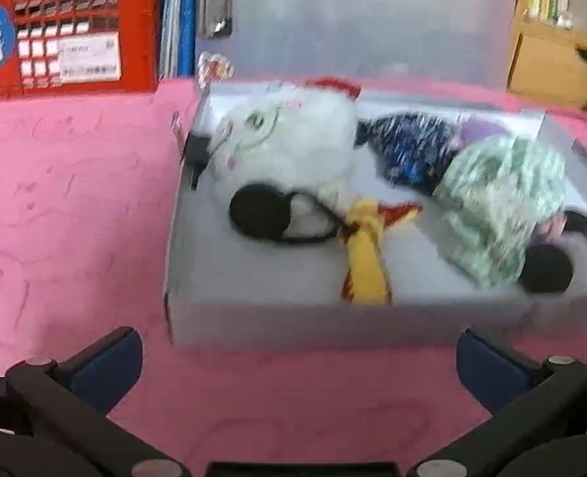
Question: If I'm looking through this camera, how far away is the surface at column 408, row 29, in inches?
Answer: Somewhere near 17.1 in.

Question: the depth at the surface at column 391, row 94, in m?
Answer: It's about 0.374 m away.

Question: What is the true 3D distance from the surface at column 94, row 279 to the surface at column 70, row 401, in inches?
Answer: I get 6.6 in.

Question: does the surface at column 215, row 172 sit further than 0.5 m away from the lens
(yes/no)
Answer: no

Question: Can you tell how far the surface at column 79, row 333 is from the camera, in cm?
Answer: The surface at column 79, row 333 sits about 20.5 cm away.

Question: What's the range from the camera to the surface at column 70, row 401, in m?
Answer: Looks like 0.077 m.

